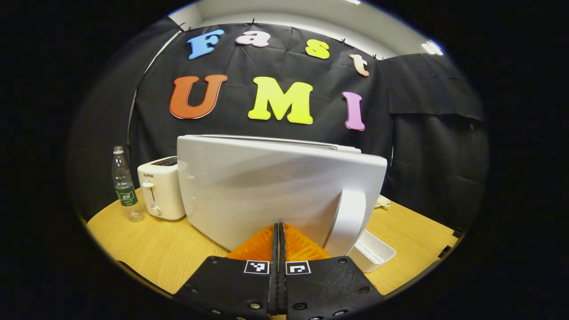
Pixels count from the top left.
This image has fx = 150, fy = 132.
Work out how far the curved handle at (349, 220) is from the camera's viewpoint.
10.3 cm

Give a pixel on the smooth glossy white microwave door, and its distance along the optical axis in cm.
(276, 191), 14.4 cm

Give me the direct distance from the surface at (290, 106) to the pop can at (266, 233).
I can't find the pop can in this picture.

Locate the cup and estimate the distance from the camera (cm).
I can't find the cup in this picture.

